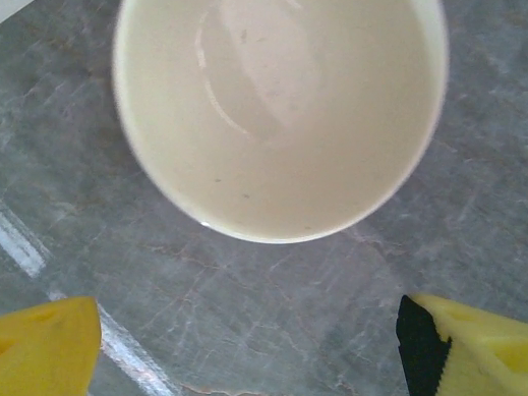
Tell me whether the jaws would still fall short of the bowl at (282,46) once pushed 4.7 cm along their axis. Yes.
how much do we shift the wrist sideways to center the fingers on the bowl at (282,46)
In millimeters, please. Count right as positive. +15
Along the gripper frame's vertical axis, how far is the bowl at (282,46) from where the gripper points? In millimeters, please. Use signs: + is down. -43
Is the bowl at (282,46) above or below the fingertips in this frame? Above.
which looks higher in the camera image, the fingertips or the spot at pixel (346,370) The fingertips.
